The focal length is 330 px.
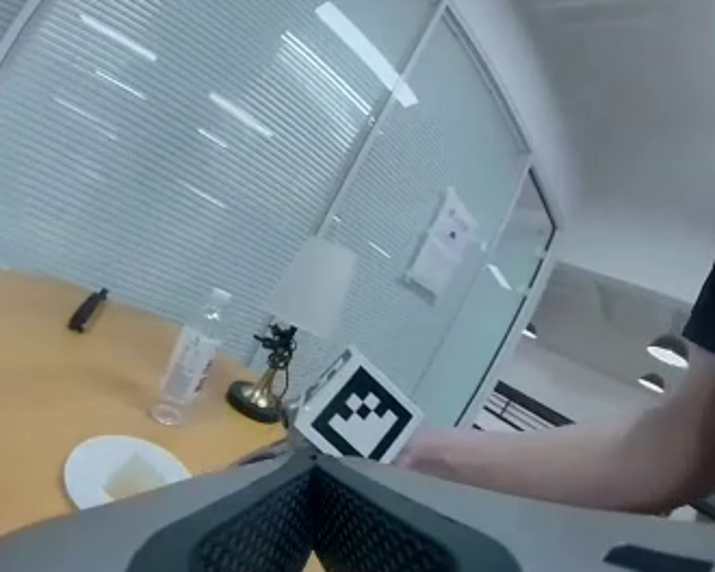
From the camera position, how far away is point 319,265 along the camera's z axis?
2.006ft

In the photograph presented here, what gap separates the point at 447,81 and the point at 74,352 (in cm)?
166.9

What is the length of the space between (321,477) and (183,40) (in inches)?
41.77

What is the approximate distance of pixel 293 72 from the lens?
924mm

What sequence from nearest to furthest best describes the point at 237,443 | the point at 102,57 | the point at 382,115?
the point at 237,443 < the point at 102,57 < the point at 382,115

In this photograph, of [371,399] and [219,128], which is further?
[219,128]

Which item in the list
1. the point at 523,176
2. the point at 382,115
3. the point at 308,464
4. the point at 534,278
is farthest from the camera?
the point at 534,278

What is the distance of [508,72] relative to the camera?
5.158 feet

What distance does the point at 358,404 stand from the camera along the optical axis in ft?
0.661

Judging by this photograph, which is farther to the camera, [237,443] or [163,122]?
[163,122]

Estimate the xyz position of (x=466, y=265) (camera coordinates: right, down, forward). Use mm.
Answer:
(623, -118, 1842)

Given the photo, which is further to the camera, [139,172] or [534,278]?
[534,278]

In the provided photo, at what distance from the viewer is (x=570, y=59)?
5.744ft

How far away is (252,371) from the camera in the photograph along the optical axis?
83.7 centimetres

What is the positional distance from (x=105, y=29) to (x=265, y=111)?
0.514 metres

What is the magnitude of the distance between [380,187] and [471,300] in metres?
1.062

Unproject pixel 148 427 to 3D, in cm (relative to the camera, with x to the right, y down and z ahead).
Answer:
(-30.3, 21.2, 39.4)

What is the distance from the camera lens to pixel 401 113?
48.81 inches

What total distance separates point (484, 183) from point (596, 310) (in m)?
2.647

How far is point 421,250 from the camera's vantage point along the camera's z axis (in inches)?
60.18

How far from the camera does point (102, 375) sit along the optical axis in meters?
0.433

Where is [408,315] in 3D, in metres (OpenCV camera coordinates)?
(0.256, 0.146, 1.630)

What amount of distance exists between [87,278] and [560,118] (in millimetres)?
2822
